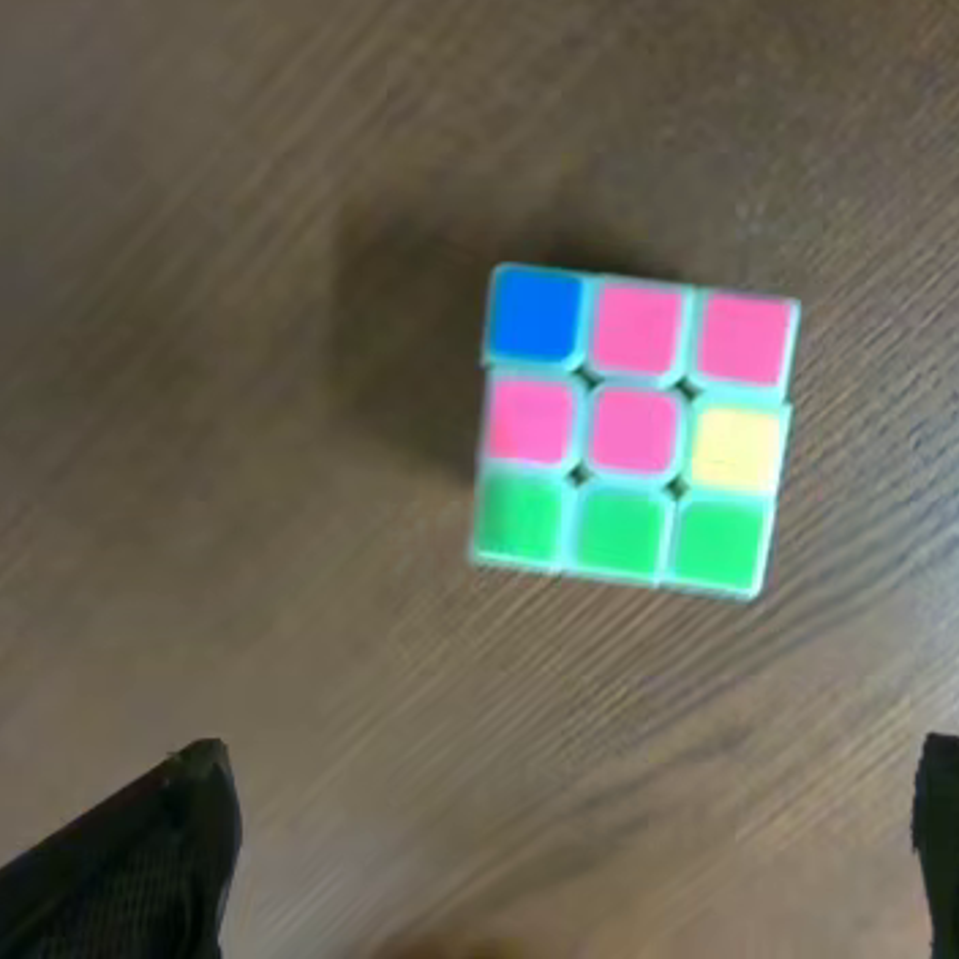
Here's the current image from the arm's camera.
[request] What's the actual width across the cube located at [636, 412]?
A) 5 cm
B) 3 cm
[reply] A
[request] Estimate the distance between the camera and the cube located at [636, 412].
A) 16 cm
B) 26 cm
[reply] A
